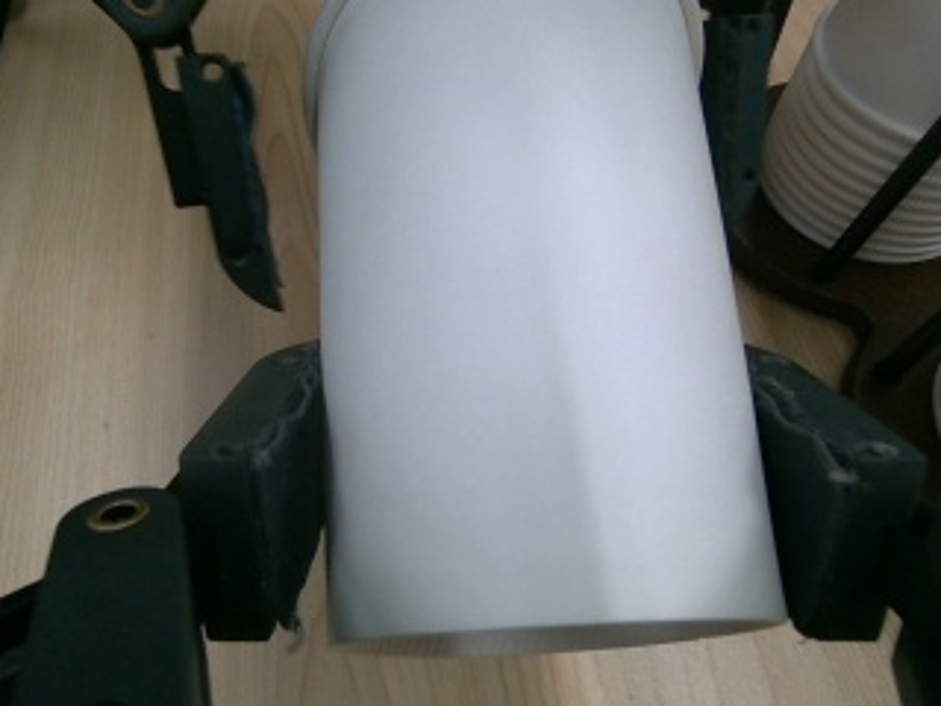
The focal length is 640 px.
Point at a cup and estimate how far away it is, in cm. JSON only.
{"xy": [536, 325], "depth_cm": 6.9}
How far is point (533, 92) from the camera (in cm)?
7.6
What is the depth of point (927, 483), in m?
0.176
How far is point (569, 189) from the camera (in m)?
0.073
